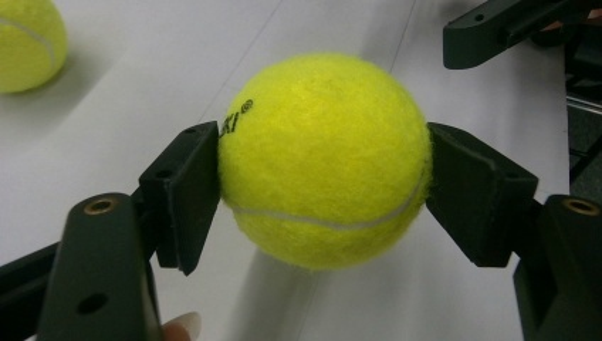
Say the depth of the point at x=314, y=233. No need to be exact. -> 3 inches.
How far away does the ball @ x=325, y=161 sit from the point where this was shot? No need to be exact. -> 3 inches.
Work out how far the point at x=252, y=105 is from the ball @ x=325, y=161. No need to be exact. -> 1 inch.
Find the depth of the point at x=469, y=287. No need to be exact. -> 5 inches.
Distance from camera to the point at x=252, y=105: does it exceed 5 inches? Reply YES or NO. -> NO.
